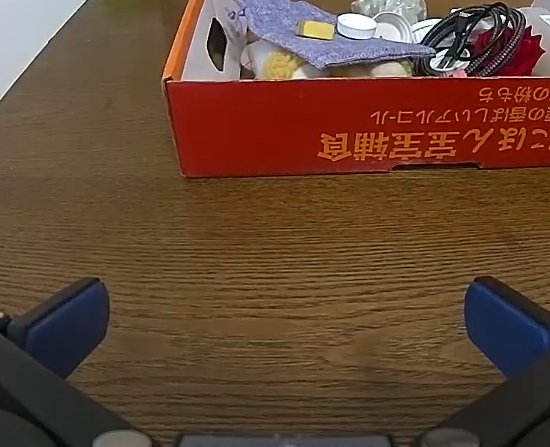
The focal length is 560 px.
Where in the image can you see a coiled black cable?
(476, 31)

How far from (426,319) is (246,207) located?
12.8 centimetres

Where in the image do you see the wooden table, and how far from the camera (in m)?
(293, 232), 0.320 m

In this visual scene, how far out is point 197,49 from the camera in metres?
0.365

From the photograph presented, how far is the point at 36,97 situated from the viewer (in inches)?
17.71

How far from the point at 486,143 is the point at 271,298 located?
16.6 centimetres

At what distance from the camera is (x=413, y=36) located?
1.412 ft

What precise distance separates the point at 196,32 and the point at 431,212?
203mm

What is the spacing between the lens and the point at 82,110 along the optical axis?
430mm

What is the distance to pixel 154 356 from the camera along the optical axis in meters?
0.264

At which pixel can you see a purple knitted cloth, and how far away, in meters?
[270, 14], 0.403 meters

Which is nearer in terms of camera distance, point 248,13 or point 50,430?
point 50,430

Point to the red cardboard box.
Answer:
(413, 133)

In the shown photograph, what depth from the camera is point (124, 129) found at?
0.407 meters

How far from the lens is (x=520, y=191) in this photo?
33.1 cm

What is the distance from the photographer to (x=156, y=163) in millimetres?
373

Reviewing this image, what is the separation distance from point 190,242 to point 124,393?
0.329 feet

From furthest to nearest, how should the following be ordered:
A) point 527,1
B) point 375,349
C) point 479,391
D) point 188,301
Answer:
point 527,1 > point 188,301 > point 375,349 > point 479,391

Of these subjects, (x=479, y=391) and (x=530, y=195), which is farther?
(x=530, y=195)

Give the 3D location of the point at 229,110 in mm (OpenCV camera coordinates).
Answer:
(-26, -65, 317)

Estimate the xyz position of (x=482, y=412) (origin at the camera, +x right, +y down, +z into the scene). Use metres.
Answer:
(0.028, 0.026, 0.069)
